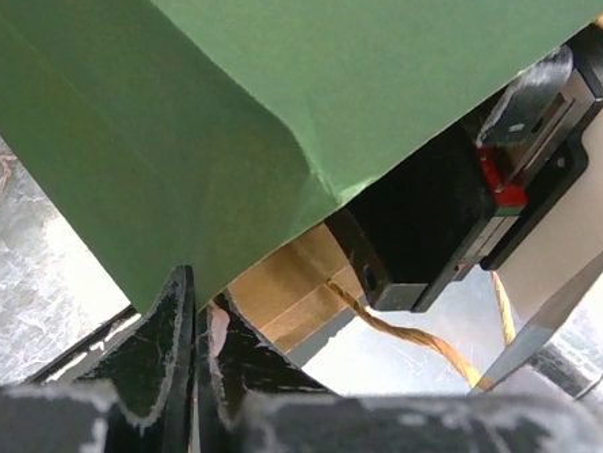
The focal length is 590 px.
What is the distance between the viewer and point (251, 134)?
0.104 metres

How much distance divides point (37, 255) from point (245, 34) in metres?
0.246

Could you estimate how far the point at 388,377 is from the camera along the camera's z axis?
51.4 centimetres

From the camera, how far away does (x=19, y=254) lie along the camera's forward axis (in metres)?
0.298

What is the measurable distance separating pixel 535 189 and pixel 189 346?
10.3cm

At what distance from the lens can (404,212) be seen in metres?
0.188

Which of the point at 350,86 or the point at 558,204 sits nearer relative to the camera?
the point at 350,86

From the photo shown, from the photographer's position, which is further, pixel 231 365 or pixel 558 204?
pixel 558 204

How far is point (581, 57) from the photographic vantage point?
0.142 meters

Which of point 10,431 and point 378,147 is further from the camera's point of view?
point 378,147

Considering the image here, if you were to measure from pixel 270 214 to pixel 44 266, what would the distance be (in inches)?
9.59

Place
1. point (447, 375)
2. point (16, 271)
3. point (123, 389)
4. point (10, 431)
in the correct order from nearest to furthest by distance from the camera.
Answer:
point (10, 431), point (123, 389), point (16, 271), point (447, 375)

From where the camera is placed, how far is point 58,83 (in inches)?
5.62

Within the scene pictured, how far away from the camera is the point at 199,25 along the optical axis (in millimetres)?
104

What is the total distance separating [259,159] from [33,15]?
78 mm

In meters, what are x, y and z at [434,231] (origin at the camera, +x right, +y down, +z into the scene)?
(0.037, 0.001, 0.177)

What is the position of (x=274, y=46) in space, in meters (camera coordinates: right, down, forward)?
(-0.005, -0.032, 0.105)

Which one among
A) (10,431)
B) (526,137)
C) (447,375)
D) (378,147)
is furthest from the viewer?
(447,375)

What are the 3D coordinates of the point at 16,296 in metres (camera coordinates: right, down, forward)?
(-0.154, 0.038, 0.299)

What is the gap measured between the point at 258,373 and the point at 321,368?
0.388m

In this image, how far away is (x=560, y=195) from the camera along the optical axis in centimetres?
15.1

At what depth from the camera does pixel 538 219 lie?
6.20 inches

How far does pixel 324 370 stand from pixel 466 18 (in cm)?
37.6
